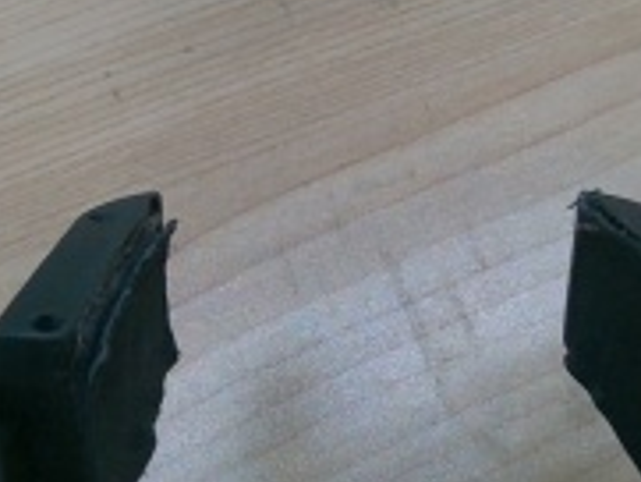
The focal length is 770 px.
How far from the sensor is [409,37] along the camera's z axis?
0.546 ft

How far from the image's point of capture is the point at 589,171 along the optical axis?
0.152 meters

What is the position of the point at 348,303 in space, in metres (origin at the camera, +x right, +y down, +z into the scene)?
(0.005, 0.012, 0.149)

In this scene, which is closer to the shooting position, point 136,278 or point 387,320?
point 136,278

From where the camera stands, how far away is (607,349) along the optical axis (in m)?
0.095

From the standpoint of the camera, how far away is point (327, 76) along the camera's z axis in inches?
6.51

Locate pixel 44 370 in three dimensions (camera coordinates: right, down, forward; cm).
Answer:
(-2.5, 1.2, 7.0)

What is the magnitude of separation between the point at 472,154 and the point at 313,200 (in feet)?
0.110

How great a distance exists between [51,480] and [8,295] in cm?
9.3

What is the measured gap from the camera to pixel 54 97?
0.172 meters

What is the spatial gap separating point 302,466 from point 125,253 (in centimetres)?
6.8

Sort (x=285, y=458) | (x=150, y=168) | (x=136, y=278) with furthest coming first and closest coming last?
1. (x=150, y=168)
2. (x=285, y=458)
3. (x=136, y=278)

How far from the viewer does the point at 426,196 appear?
0.154 metres

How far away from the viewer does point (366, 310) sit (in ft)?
0.487

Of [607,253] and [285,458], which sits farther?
[285,458]

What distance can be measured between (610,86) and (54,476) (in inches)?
5.15

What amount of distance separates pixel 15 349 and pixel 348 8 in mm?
123

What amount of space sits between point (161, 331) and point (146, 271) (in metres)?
0.010

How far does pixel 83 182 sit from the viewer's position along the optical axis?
0.164 m

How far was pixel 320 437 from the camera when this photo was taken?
0.465 ft

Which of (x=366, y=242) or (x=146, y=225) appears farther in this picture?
(x=366, y=242)

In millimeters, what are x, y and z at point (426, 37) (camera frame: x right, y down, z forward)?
(23, -44, 166)

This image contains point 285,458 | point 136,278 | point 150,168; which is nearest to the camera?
point 136,278
